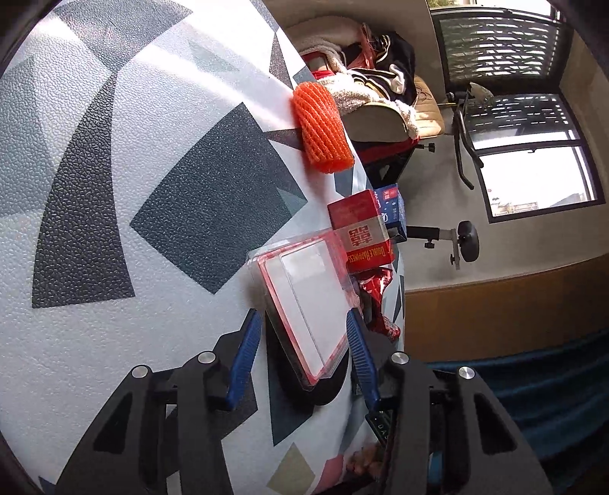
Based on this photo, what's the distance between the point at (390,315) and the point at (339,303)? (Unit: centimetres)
They're about 31.0 centimetres apart.

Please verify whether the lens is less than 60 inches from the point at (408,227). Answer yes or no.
Yes.

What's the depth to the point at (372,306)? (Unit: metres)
Roughly 0.257 metres from the viewpoint.

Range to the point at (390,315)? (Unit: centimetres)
Approximately 47.1 centimetres.

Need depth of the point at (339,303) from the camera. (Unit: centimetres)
About 21.7 centimetres from the camera.

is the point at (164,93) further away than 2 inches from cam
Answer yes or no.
Yes.

